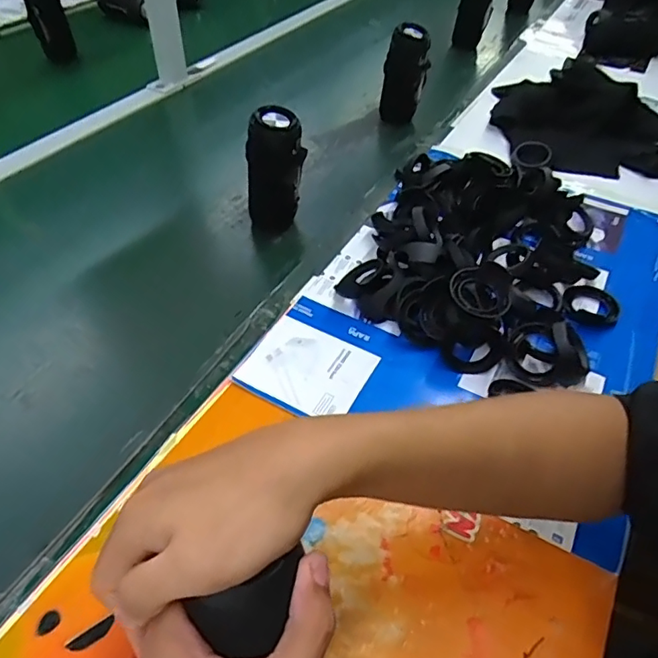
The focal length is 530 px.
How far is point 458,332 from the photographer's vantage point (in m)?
0.552

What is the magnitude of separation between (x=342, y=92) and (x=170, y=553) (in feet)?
3.522

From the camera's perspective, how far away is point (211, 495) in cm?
25.9

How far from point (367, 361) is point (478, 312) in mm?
121

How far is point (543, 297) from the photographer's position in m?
0.619

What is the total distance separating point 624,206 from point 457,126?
0.317 meters

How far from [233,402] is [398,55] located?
683 mm

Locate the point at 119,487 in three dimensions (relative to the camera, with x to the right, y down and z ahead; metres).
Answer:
(-0.181, 0.136, 0.450)

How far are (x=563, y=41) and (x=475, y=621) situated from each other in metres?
1.397

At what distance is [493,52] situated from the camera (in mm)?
1277

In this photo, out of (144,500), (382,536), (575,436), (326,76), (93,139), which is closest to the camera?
(144,500)

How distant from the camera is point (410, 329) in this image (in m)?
0.575

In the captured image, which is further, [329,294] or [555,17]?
[555,17]

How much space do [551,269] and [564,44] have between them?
3.187 feet

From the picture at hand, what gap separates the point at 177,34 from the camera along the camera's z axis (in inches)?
39.85

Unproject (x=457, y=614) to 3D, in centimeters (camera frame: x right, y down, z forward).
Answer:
(9.5, 21.1, 38.9)

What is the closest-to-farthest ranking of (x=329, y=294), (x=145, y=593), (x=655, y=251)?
(x=145, y=593) < (x=329, y=294) < (x=655, y=251)

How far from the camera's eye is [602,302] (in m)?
0.622

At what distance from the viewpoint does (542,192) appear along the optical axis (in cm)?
70.0

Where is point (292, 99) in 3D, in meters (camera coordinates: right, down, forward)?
(-0.081, -0.509, 1.171)

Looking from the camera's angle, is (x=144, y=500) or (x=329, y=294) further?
(x=329, y=294)

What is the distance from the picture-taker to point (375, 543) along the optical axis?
0.423m

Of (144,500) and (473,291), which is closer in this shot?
(144,500)
